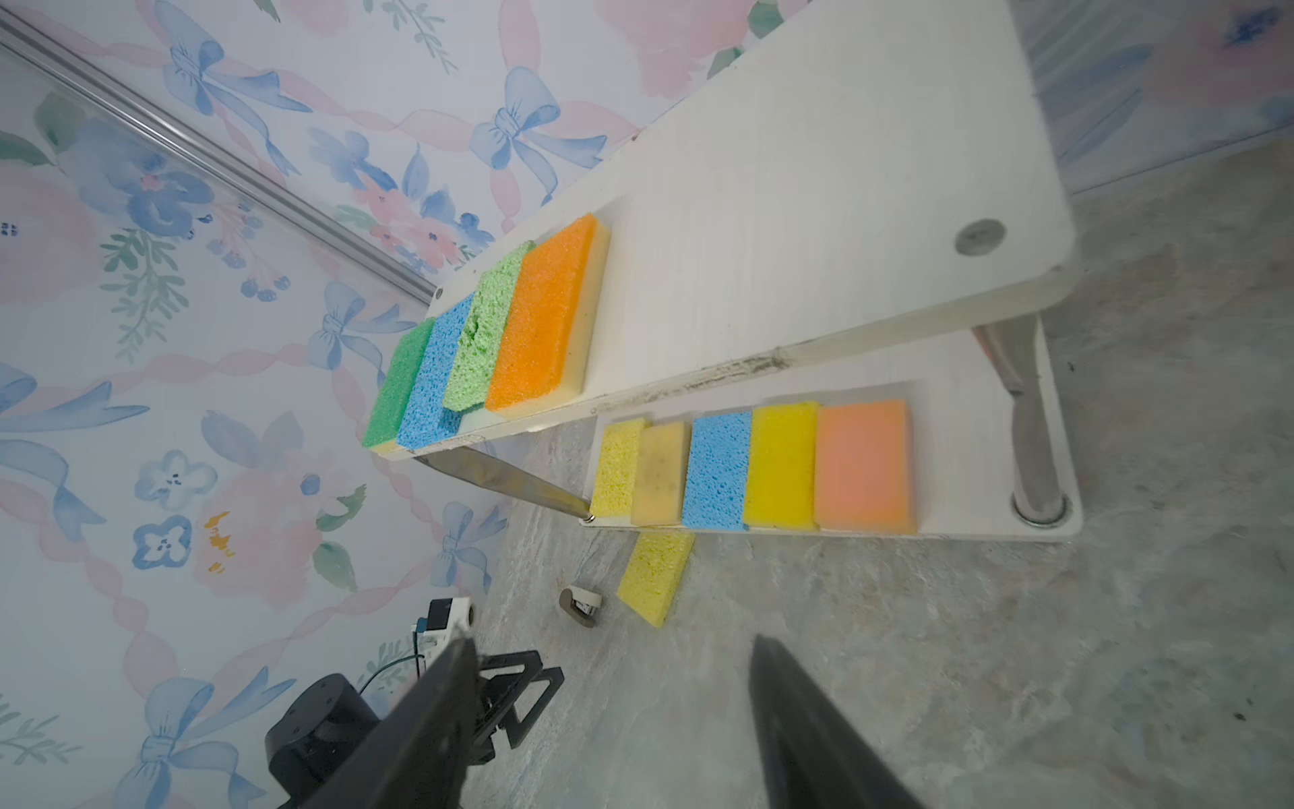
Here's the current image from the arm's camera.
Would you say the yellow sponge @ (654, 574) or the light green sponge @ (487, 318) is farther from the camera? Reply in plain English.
Of the pair the yellow sponge @ (654, 574) and the light green sponge @ (487, 318), the one farther out is the yellow sponge.
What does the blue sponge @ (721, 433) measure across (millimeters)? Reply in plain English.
The blue sponge @ (721, 433) is roughly 68 mm across.
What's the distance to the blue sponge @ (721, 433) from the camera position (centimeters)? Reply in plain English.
The blue sponge @ (721, 433) sits 50.7 cm from the camera.
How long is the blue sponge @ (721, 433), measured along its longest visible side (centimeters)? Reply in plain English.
Physically, the blue sponge @ (721, 433) is about 12.1 cm in length.
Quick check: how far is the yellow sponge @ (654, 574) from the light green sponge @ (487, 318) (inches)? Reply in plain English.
The distance from the yellow sponge @ (654, 574) to the light green sponge @ (487, 318) is 15.0 in.
